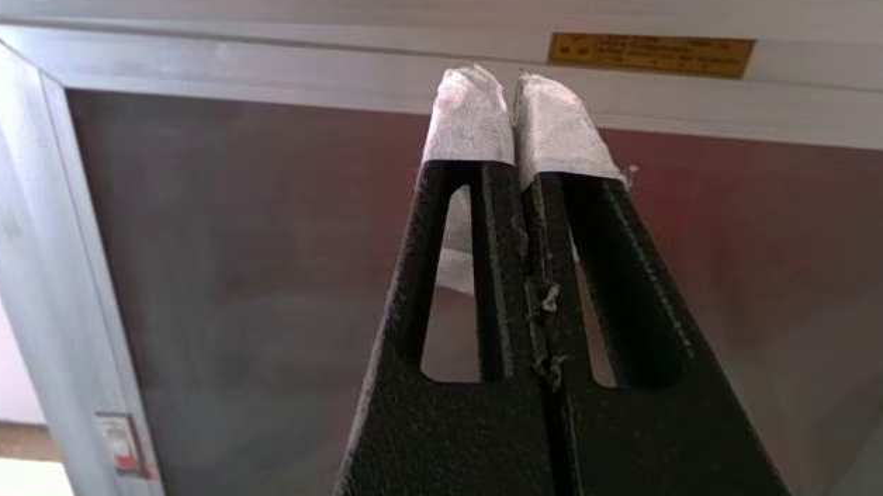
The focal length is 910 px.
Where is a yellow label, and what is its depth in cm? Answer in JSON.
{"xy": [650, 54], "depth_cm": 40.0}
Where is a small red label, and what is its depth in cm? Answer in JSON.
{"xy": [121, 441], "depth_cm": 65.0}
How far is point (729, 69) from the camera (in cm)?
40.2
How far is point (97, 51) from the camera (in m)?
0.427
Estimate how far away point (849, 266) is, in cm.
48.2
